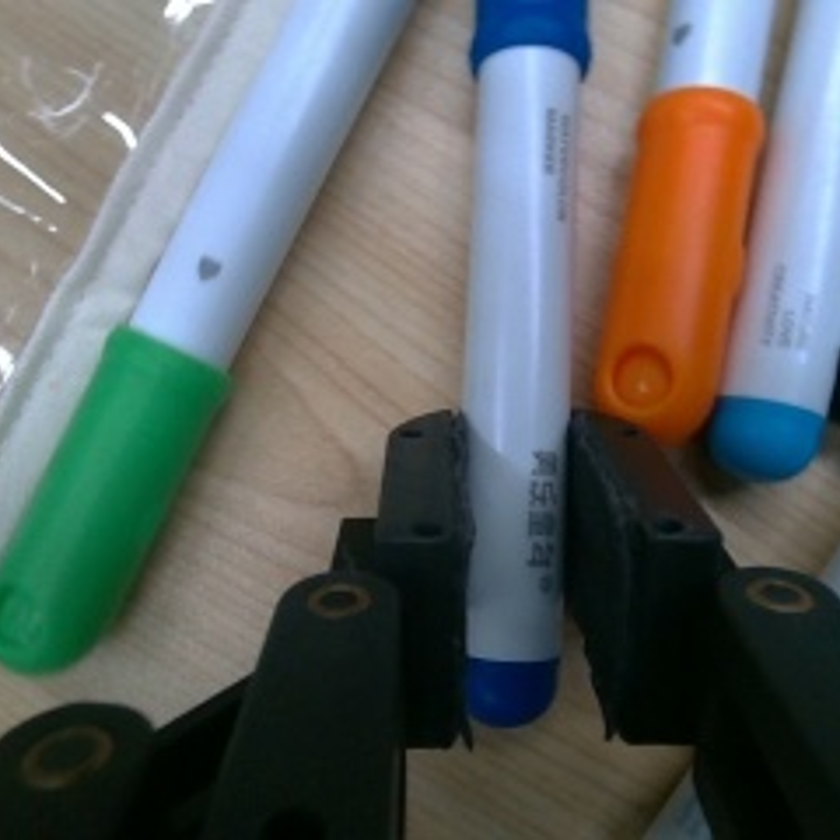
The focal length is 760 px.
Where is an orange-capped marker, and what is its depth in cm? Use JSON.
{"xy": [677, 264], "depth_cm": 10.1}
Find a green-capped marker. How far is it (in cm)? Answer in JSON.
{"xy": [162, 369], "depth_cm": 9.9}
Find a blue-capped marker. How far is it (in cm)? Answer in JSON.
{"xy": [519, 316], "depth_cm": 8.5}
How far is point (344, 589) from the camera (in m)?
0.07
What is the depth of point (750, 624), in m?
0.06
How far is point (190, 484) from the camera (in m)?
0.11
